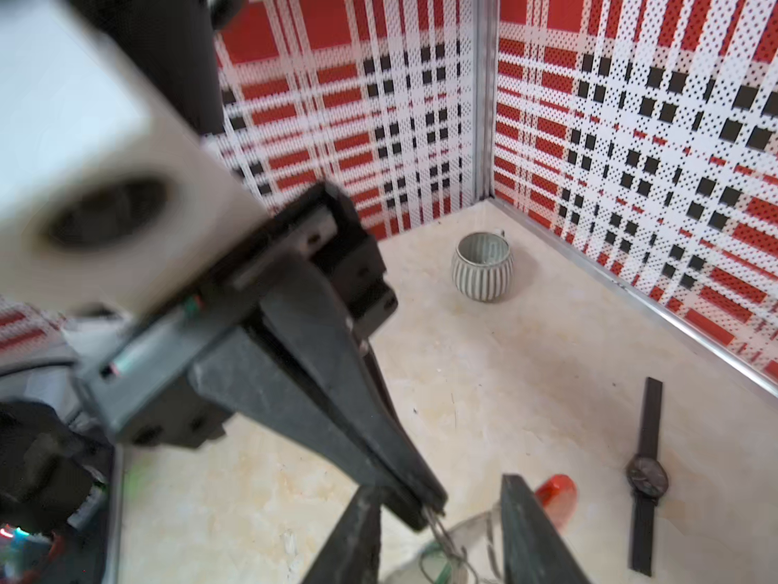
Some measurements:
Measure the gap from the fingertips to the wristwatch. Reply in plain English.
0.381 meters.
